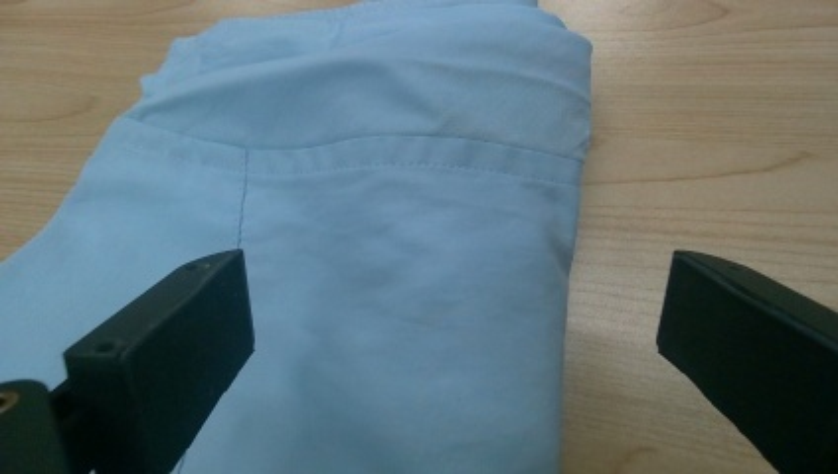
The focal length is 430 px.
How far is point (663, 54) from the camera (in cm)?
15.9
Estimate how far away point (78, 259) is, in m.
0.121
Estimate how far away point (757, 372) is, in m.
0.067
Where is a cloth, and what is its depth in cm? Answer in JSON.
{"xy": [350, 141], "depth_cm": 11.7}
